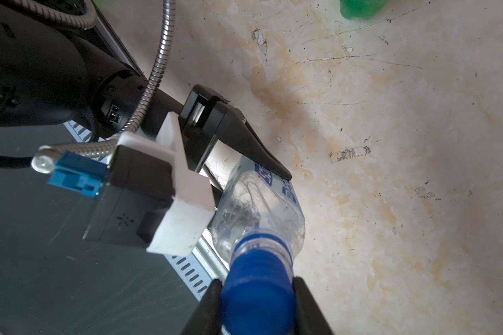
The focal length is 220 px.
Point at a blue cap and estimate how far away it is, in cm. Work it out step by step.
Location: (256, 292)
Edges: (220, 297), (294, 297)
Size in pixels = 294 - 220 = 74 px
Physical size: about 2.6 cm
Depth = focal length * physical size / size in pixels = 220 * 2.6 / 74 = 7.7 cm
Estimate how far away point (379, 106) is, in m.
0.30
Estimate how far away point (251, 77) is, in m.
0.30
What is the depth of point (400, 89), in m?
0.29
